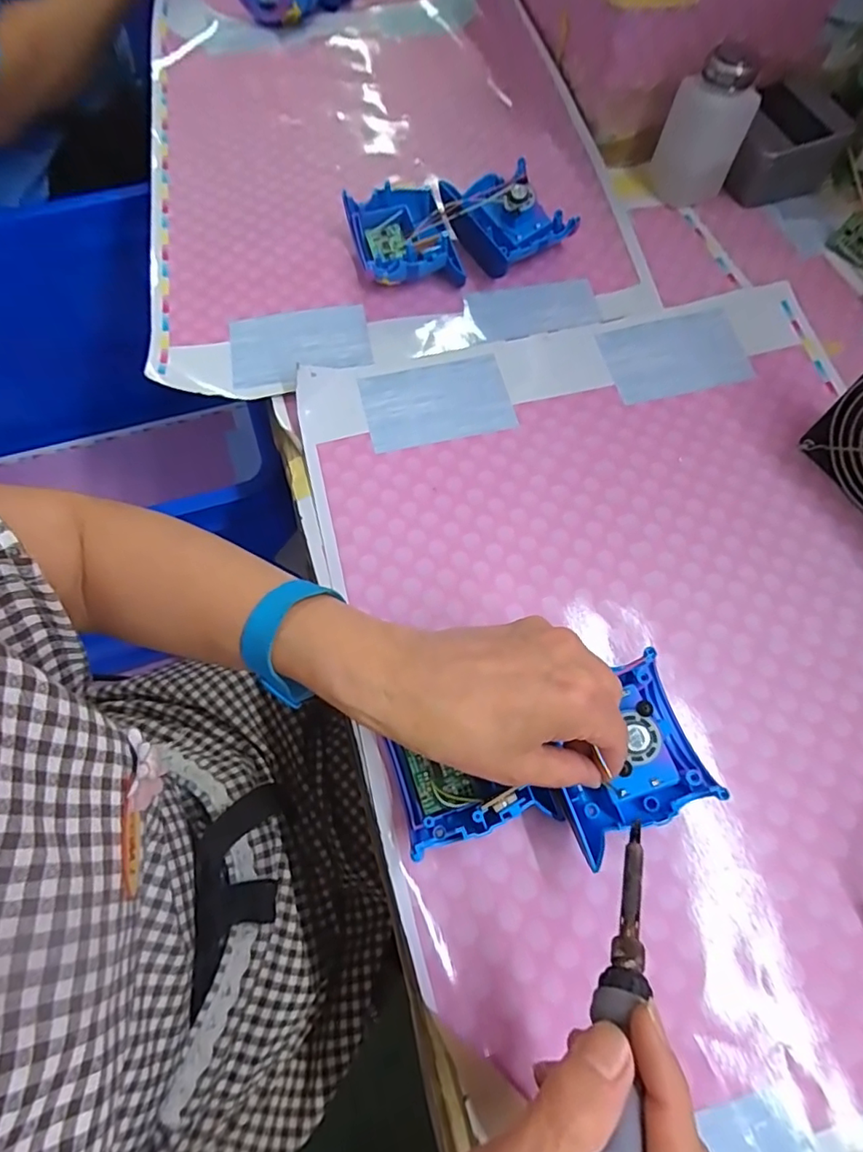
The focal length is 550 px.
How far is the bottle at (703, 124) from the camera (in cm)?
46.9
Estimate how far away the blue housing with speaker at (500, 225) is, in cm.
46.2
